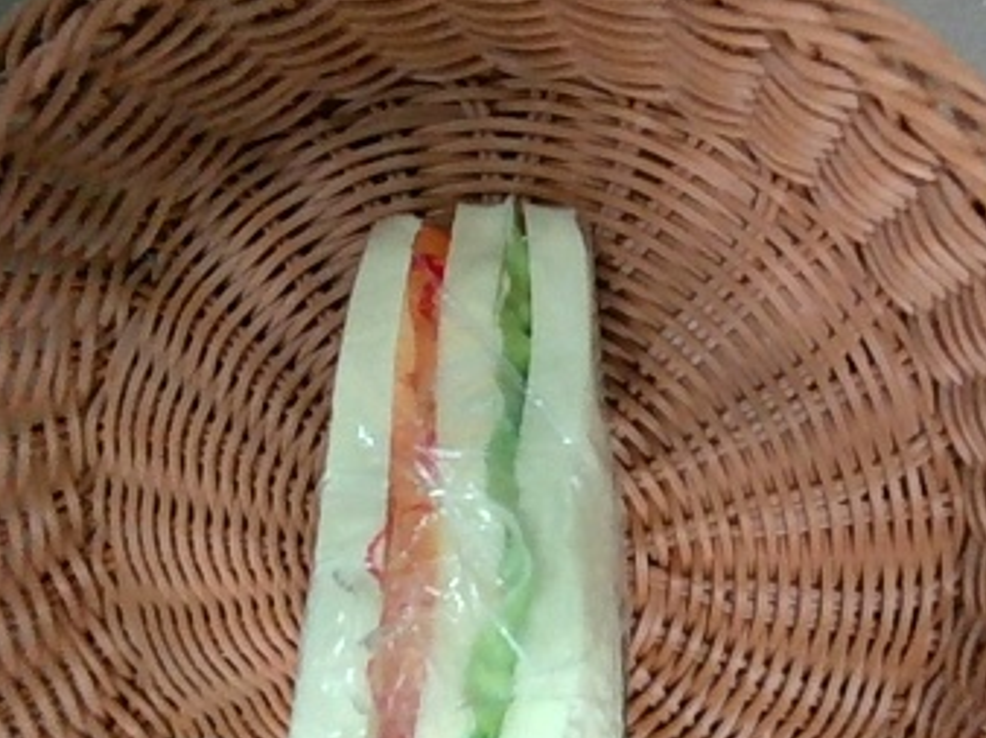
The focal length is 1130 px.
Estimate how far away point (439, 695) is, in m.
0.180
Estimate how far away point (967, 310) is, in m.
0.230
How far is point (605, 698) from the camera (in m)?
0.198
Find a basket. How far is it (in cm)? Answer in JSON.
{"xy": [940, 415], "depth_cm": 25.7}
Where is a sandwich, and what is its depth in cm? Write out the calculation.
Location: (459, 619)
Opposite edges: (308, 600), (623, 643)
Span in pixels = sqrt((623 - 308)^2 + (643 - 600)^2) = 318 px
Actual span ≈ 5.6 cm
Depth = focal length * actual span / span in pixels = 1130 * 5.6 / 318 = 19.9 cm
